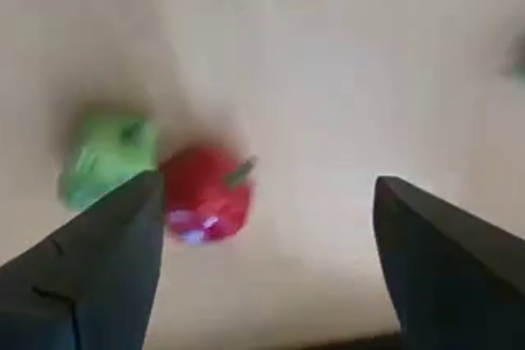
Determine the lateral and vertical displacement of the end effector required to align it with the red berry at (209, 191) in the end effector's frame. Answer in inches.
To center the red berry at (209, 191) on the tool axis, the gripper moves 0.6 in left and 1.1 in down.
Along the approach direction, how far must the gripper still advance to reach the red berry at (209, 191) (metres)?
The approach depth from the fingertips to the red berry at (209, 191) is about 0.053 m.
